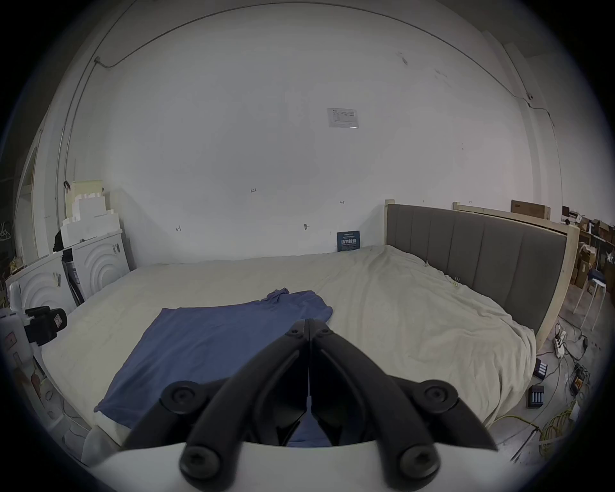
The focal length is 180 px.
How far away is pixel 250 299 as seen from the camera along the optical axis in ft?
2.178

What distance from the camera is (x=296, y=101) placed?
40.98 inches

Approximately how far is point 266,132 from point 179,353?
1.311 metres

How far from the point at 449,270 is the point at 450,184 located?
1.189 meters

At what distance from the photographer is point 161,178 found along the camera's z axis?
3.485 ft

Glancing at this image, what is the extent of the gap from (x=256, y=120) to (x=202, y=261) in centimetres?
108.1

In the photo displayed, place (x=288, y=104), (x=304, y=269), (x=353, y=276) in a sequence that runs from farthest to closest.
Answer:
1. (x=288, y=104)
2. (x=304, y=269)
3. (x=353, y=276)

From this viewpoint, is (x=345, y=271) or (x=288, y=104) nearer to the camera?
(x=345, y=271)

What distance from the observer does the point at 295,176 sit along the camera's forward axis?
1.186 m

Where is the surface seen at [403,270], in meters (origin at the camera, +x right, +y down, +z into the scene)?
(0.443, 0.111, 0.759)

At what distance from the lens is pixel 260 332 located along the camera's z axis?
18.81 inches

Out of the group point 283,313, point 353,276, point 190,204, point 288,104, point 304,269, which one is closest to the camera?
point 283,313

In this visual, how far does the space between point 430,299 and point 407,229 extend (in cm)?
53.1

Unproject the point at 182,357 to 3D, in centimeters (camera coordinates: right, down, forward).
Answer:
(-34.3, 30.3, 35.8)

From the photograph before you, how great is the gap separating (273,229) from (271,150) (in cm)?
55.5

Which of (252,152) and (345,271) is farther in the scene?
(252,152)

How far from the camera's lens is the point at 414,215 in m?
0.882

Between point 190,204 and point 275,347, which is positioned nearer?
point 275,347

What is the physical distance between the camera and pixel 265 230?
49.24 inches

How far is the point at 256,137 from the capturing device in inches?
42.91

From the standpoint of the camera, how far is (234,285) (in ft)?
2.594

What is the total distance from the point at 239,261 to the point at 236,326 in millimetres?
712

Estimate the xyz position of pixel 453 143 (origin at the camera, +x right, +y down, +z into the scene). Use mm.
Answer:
(1376, -977, 1166)
